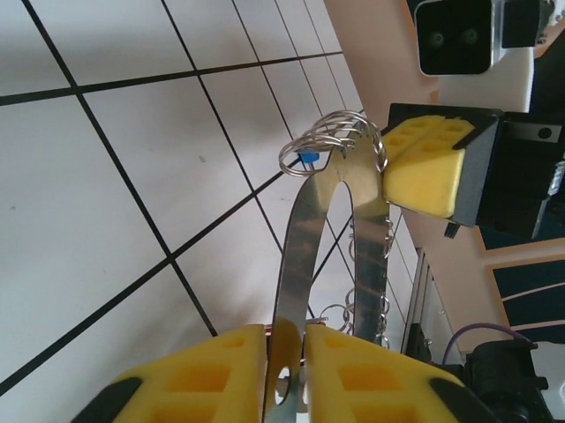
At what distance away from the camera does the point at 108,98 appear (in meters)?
0.19

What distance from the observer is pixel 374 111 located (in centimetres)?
64.6

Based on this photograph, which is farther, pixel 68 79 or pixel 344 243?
pixel 344 243

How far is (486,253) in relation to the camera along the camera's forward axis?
2.201 ft

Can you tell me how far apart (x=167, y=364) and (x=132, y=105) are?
174mm

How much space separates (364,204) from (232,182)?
13.6 cm

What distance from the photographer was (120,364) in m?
0.16

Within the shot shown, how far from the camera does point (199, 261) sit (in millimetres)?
217

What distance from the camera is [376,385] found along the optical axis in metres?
0.07

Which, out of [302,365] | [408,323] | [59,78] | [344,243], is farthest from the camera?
[408,323]

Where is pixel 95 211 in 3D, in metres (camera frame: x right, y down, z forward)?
(-0.091, -0.001, 0.170)

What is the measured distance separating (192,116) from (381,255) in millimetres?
163

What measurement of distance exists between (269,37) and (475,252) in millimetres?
566

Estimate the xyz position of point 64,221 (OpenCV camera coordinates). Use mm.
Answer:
(-98, 4, 157)

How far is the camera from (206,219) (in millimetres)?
230

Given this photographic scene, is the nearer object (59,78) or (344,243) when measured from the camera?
(59,78)

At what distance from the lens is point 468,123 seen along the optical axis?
181 millimetres

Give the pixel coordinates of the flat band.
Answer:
(298, 238)
